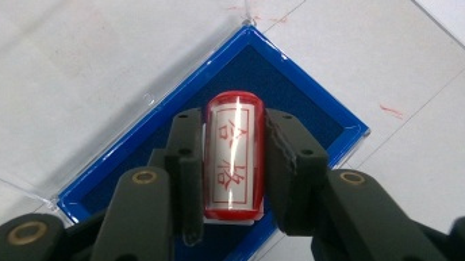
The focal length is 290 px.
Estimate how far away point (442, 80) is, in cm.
16.8
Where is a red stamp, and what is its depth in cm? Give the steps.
Location: (233, 158)
Edge pixels: (234, 91), (234, 219)
Size in pixels = 219 - 91 = 128 px
Real size ≈ 4.7 cm
Distance from the camera = focal length × real size / size in pixels = 290 × 4.7 / 128 = 10.6 cm
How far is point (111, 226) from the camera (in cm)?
6.2
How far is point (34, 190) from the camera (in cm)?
15.3
